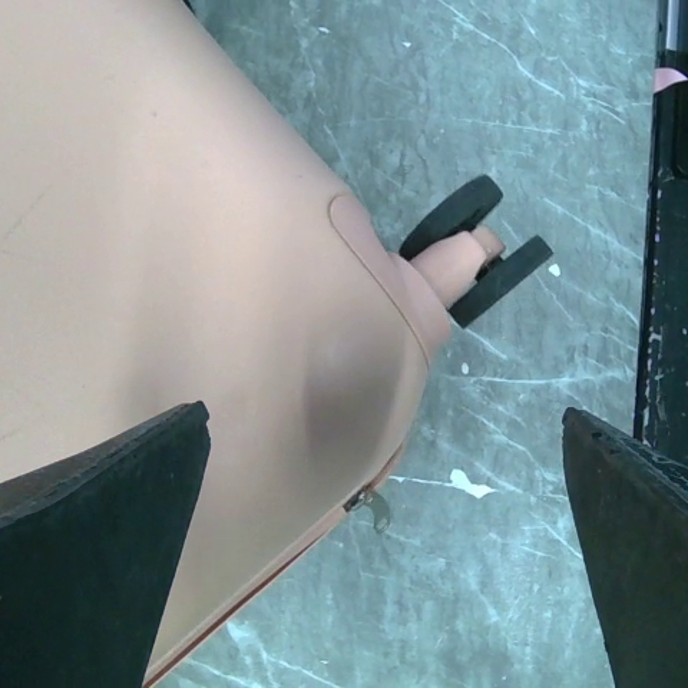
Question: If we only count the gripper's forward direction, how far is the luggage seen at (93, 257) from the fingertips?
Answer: Around 73mm to go.

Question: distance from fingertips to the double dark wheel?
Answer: Around 142mm to the double dark wheel.

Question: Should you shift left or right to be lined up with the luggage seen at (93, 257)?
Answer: The luggage seen at (93, 257)? left.

